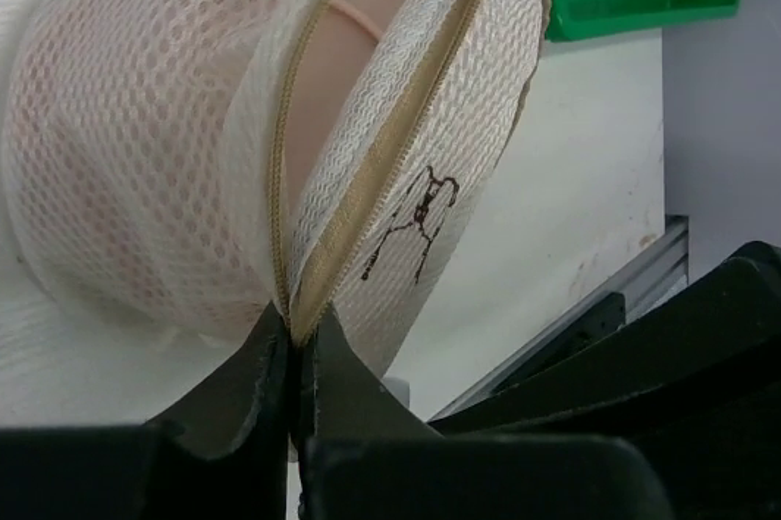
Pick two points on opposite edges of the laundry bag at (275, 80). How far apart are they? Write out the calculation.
True size ≈ 15.4 cm
Endpoints: (25, 35), (517, 124)
Size in the image = √((517 - 25)² + (124 - 35)²) = 500 px
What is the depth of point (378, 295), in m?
0.15
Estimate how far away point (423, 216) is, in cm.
14.6
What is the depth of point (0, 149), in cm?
19.1
